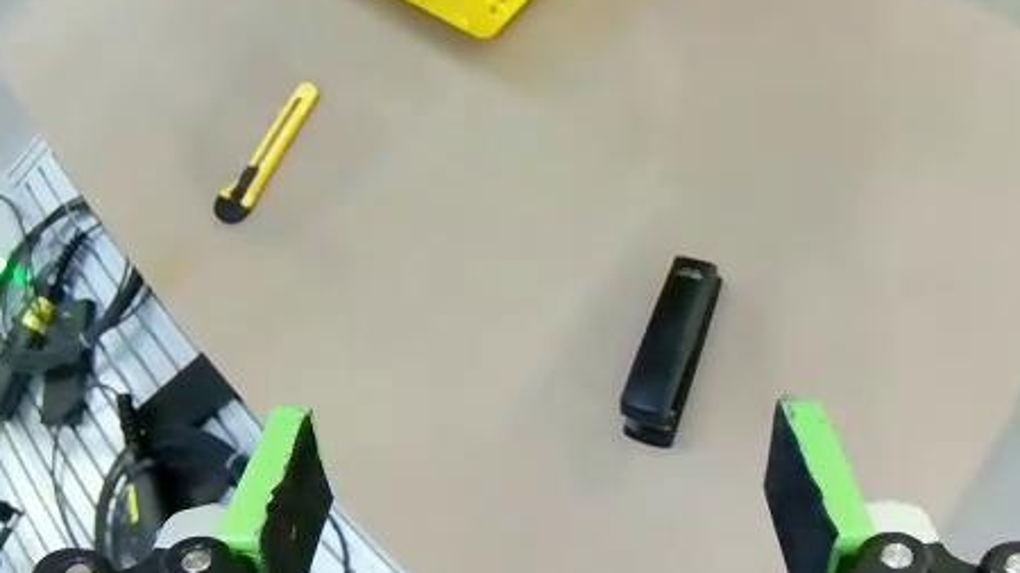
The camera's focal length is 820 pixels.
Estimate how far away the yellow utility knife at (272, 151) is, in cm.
72.4
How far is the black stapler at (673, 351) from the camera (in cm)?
51.1
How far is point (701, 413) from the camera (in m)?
0.50
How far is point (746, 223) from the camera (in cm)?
55.9
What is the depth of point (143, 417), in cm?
75.0
